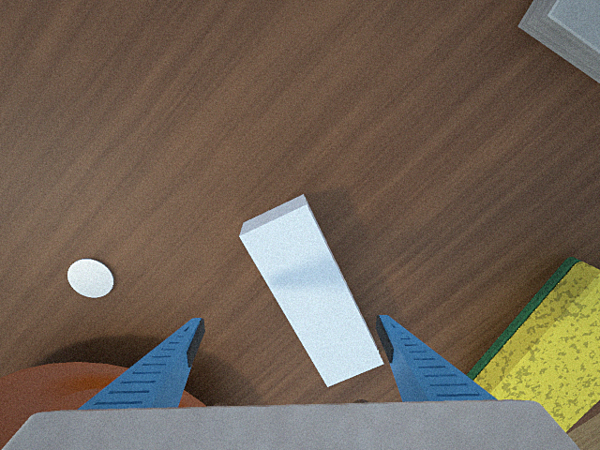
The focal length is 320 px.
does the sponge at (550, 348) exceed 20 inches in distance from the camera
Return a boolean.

false

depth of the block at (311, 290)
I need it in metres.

About 0.179 metres from the camera.

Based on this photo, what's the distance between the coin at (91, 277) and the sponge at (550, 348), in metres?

Looks like 0.282 metres.

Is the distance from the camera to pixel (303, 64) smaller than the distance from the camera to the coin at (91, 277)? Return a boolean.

true

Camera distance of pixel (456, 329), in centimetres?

Estimated at 22.0 centimetres.

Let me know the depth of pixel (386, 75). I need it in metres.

About 0.164 metres.

